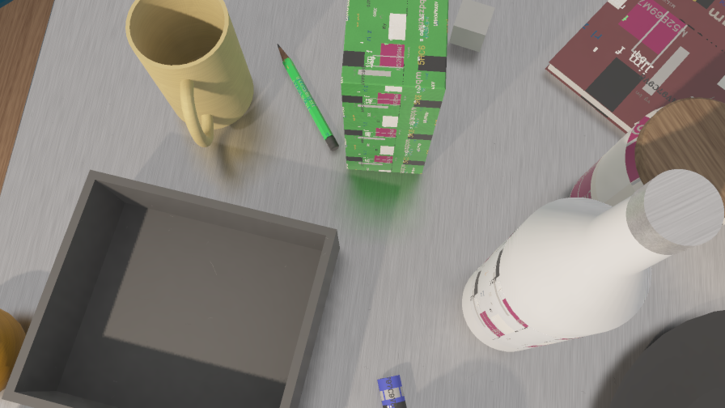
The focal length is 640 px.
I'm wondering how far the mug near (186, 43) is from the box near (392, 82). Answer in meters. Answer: ~0.24 m
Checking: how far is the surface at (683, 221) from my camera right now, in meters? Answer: ~0.24 m
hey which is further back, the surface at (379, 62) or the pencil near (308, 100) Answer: the pencil near (308, 100)
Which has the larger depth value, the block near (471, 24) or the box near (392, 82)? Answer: the block
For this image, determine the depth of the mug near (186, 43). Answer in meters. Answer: ~0.56 m
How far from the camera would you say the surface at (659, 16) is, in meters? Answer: ~0.59 m
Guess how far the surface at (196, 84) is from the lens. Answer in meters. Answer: ~0.49 m
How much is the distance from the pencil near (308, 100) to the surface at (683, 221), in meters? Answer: ~0.39 m
